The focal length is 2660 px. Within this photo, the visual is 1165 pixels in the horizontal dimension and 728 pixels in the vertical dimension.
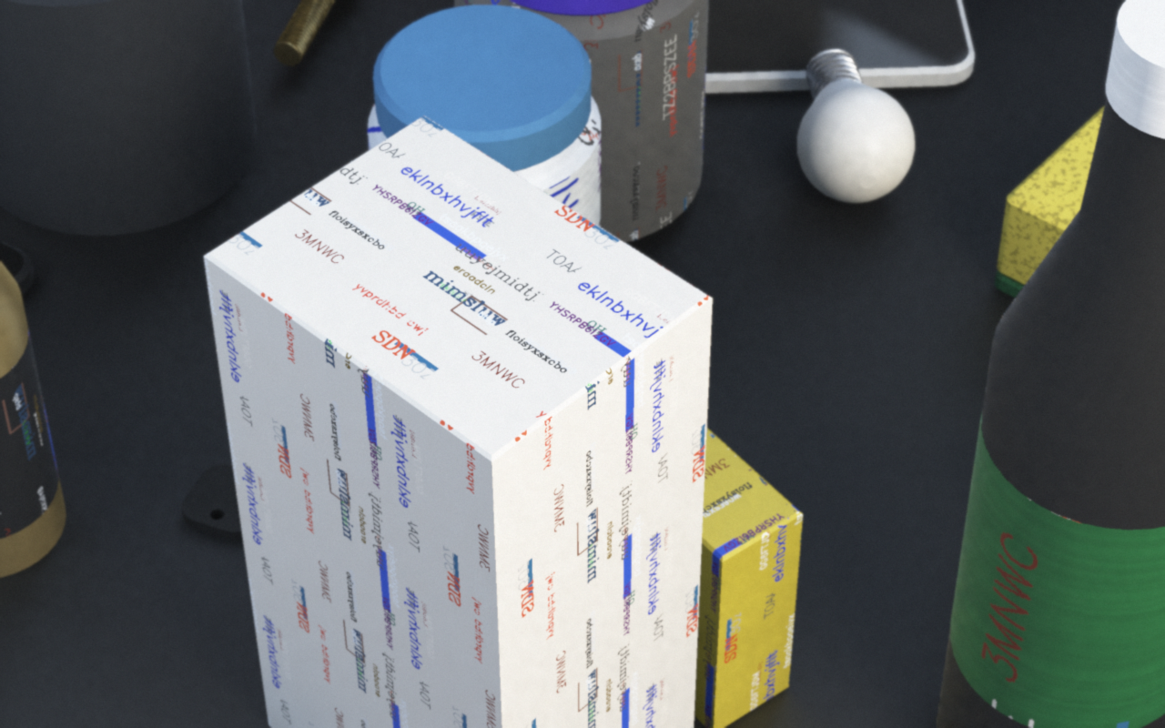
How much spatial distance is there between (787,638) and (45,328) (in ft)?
0.842

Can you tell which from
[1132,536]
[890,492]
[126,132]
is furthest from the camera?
[126,132]

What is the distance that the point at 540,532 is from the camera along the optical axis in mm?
562

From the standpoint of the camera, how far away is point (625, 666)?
0.625 metres

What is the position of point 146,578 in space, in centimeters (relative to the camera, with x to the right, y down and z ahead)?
(-12.0, 5.9, 73.0)

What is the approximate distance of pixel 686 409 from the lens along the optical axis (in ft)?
1.915

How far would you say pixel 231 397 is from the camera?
604mm

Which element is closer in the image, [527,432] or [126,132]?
[527,432]

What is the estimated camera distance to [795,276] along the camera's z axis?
81.6 cm

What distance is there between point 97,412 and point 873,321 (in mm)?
232

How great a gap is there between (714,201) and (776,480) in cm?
12.1

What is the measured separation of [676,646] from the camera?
64.1 cm

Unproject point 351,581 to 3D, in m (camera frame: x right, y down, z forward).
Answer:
(-0.053, 0.050, 0.610)

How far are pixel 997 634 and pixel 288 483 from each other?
6.75 inches

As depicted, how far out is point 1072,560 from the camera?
59.8 cm

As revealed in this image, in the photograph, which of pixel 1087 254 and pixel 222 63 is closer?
pixel 1087 254

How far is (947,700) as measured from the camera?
26.42 inches
